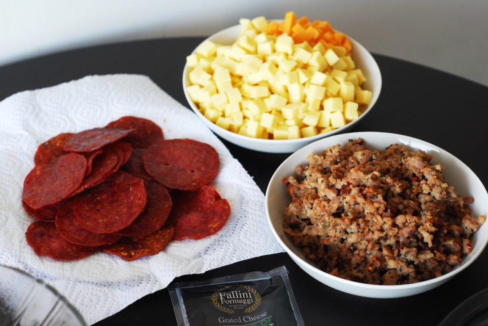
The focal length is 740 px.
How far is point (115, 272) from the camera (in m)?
0.614
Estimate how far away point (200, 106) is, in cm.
73.4
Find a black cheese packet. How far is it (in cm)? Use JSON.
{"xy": [237, 301], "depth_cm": 59.9}
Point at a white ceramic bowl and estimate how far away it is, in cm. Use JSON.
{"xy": [299, 143], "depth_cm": 68.3}
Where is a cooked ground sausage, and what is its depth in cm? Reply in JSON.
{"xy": [378, 214], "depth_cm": 58.8}
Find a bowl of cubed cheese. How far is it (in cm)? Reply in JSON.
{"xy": [281, 83], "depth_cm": 70.6}
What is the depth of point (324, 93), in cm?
70.5
